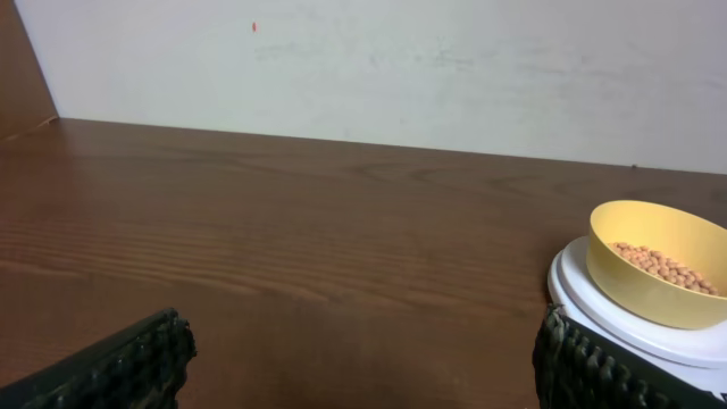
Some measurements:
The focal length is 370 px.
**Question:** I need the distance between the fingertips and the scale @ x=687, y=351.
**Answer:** 28.9cm.

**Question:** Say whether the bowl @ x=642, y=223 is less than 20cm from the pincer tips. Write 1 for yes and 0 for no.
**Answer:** 0

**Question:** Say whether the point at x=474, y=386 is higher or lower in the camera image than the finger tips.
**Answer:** Lower.

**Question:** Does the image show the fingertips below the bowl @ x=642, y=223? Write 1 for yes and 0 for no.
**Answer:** 1.

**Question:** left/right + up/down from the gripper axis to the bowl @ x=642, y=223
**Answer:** Right 24.7cm, down 8.6cm.

